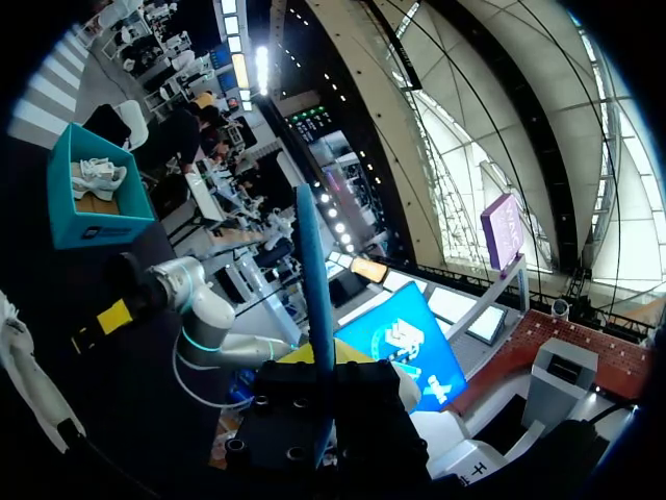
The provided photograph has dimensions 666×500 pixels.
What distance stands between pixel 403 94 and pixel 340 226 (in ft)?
13.921

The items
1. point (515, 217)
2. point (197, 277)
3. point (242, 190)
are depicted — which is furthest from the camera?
point (242, 190)

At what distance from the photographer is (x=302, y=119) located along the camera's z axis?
555.1 centimetres

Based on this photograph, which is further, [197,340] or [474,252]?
[474,252]

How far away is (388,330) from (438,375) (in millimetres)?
558

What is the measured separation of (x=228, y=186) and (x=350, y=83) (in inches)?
167.96

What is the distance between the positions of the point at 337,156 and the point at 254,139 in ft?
8.006

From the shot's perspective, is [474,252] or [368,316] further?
[474,252]

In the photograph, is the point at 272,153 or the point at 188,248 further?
the point at 272,153

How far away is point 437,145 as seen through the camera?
4.768 metres

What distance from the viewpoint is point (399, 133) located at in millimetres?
5041

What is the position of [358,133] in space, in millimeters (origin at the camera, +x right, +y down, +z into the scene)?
(809, -3519, 5661)

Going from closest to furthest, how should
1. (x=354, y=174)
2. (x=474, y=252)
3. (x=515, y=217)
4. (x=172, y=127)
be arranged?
(x=172, y=127) → (x=515, y=217) → (x=474, y=252) → (x=354, y=174)

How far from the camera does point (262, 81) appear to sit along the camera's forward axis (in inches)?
186.90

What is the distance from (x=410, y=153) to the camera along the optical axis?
523.9 cm

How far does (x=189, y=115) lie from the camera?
125.7 cm

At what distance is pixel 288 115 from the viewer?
5.429m

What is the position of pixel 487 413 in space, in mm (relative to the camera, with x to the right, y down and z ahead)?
(1439, 1444, 1224)

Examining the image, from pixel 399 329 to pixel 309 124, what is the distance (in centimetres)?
618.2

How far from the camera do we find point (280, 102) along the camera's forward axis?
208.02 inches

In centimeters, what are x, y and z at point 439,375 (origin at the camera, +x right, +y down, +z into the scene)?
(79.0, 86.9, 128.1)

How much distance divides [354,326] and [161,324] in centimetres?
108.5

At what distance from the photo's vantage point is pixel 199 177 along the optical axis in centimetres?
196.1
